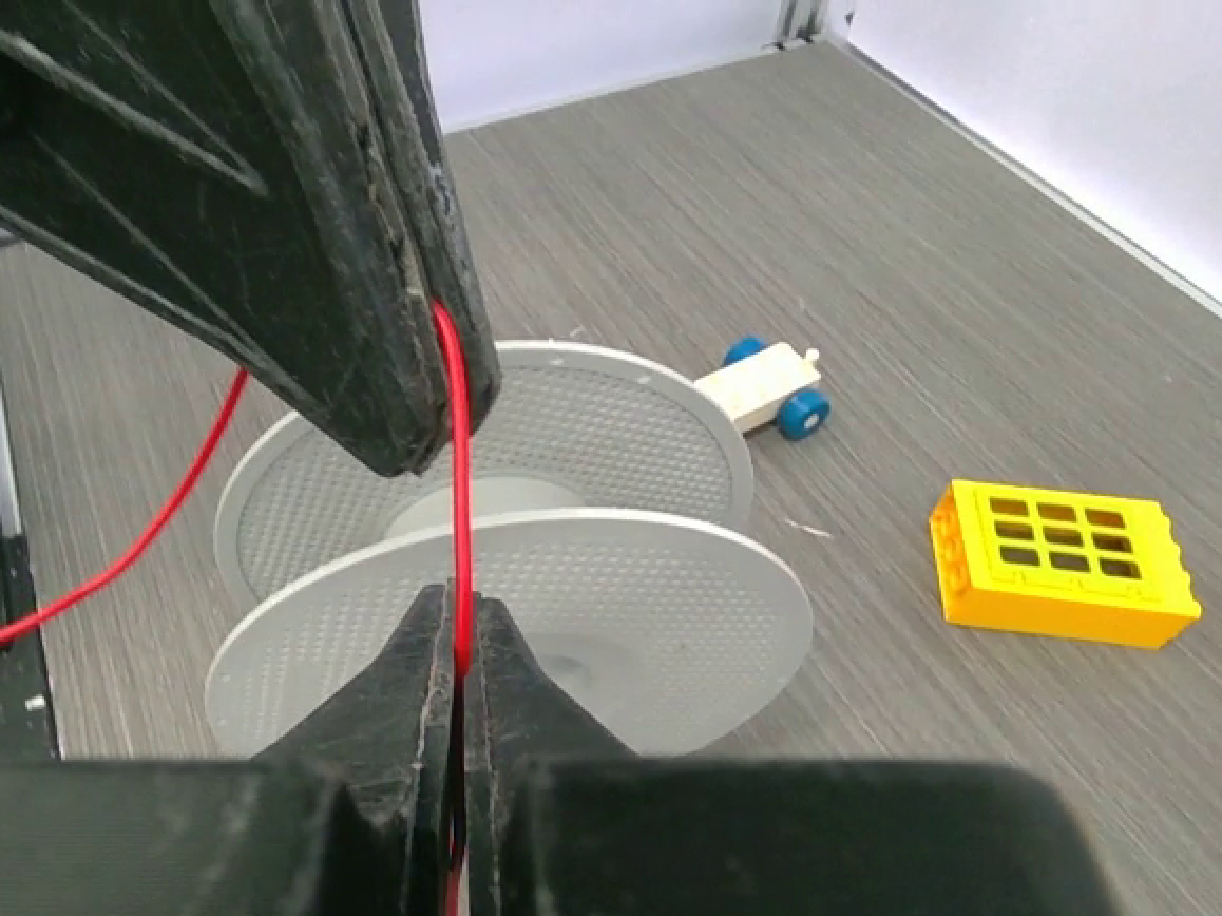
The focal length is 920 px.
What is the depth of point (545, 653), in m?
0.277
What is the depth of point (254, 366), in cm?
12.1
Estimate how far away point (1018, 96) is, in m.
0.667
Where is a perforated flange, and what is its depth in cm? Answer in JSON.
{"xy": [661, 613], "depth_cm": 26.7}
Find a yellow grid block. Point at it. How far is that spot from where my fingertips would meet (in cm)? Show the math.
Where the fingertips would meet: at (459, 613), depth ≈ 14.9 cm
Yellow grid block: at (1060, 560), depth ≈ 41.5 cm
Forward = object depth − fingertip depth = 41.5 − 14.9 = 26.6 cm
Right of the fingertips ≈ 27.0 cm
Down from the fingertips ≈ 0.6 cm
Distance = √(forward² + right² + down²) = √(26.6² + 27.0² + 0.6²) = 37.9 cm
